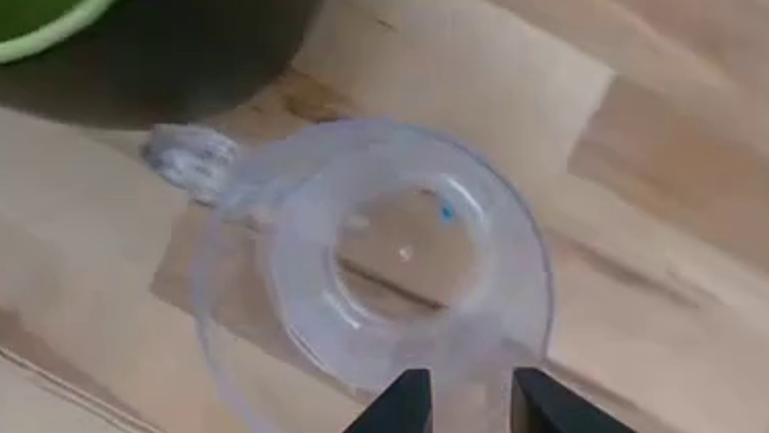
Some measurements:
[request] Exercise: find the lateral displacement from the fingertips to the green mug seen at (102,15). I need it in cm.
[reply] Left by 6.1 cm.
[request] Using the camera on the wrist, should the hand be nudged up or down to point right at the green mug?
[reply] Up.
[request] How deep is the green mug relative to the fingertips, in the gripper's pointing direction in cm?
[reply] About 2.0 cm.
